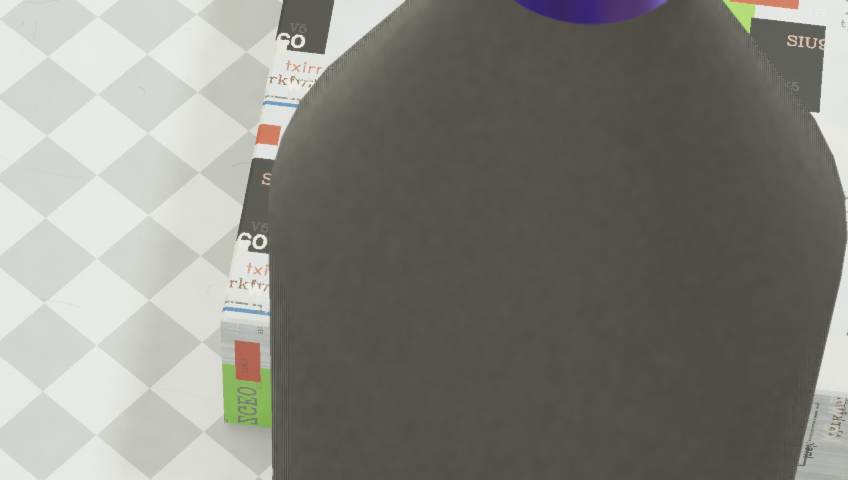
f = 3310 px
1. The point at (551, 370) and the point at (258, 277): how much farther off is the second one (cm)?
25.2
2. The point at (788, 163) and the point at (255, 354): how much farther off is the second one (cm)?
24.4
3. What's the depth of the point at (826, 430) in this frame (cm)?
72.1
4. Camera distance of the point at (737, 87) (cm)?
46.8
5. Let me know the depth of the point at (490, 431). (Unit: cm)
47.6
